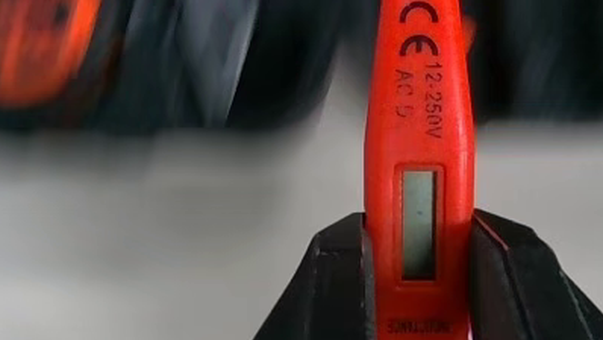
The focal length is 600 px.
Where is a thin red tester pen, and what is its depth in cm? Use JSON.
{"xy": [420, 143], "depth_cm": 9.1}
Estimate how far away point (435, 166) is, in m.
0.091
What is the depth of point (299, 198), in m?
0.187
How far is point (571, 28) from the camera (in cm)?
17.1
